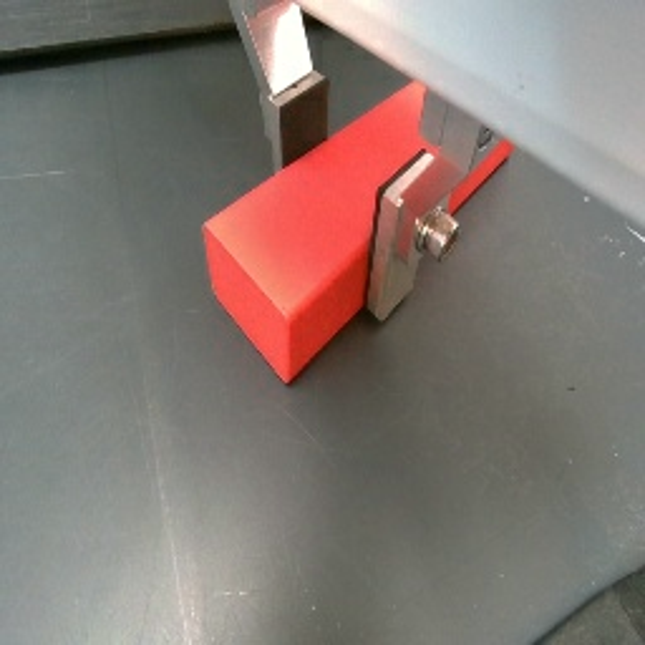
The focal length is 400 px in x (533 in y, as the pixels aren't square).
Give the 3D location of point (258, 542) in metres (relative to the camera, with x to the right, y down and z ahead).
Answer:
(-0.015, 0.043, 0.103)

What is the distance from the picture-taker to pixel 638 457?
0.12 meters

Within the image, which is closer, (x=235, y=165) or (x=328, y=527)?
(x=328, y=527)

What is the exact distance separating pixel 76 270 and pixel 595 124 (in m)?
0.15

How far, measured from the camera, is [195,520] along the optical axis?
0.345 ft

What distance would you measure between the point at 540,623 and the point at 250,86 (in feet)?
0.68

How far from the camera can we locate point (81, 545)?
100mm

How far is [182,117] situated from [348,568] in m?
0.17

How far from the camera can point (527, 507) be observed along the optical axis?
11.3 centimetres

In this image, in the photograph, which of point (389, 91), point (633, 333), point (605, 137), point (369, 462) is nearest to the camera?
point (605, 137)

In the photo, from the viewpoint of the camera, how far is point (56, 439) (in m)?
0.11

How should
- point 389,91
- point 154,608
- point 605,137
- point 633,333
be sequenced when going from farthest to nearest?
point 389,91 > point 633,333 > point 154,608 > point 605,137

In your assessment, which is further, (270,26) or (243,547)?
(270,26)

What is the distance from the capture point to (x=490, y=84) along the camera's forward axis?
0.07 meters

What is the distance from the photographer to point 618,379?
13.7 centimetres

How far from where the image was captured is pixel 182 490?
10.8 centimetres

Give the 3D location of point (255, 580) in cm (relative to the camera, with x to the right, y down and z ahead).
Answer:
(-1.5, 4.9, 9.9)

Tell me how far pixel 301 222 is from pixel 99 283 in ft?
0.25

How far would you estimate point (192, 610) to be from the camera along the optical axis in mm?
95

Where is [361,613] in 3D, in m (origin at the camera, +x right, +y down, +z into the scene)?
(0.012, 0.054, 0.098)

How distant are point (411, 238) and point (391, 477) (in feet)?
0.17

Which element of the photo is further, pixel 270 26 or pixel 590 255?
pixel 590 255

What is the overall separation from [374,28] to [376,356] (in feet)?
0.25
